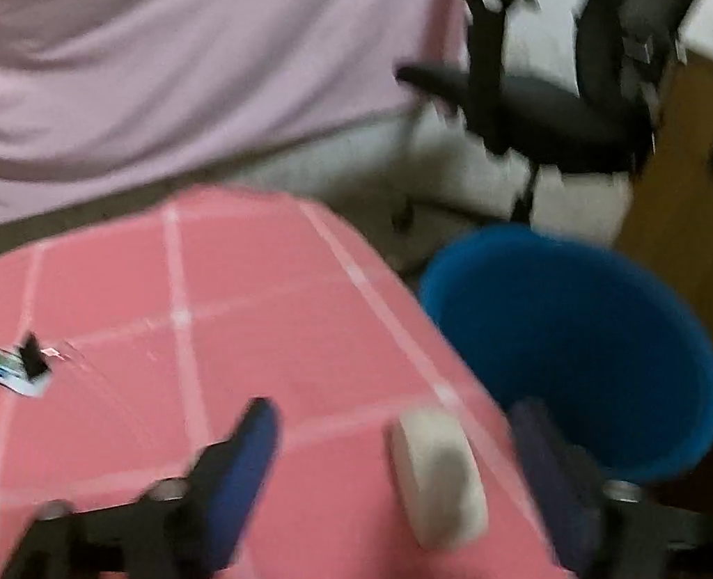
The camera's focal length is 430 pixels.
### Estimate depth: the blue basin at pixel <569, 340>.
Looks like 0.424 metres.

### what depth is the black binder clip at pixel <33, 359> at
It's about 0.179 metres away.

### Quick one: depth of the pink checked tablecloth at pixel <124, 451>?
Maybe 0.148 metres.

### Estimate depth: the spot at pixel <271, 541>.
0.125 metres, roughly.

### camera to the spot at pixel <544, 196> distance pls
Roughly 1.471 metres from the viewpoint.

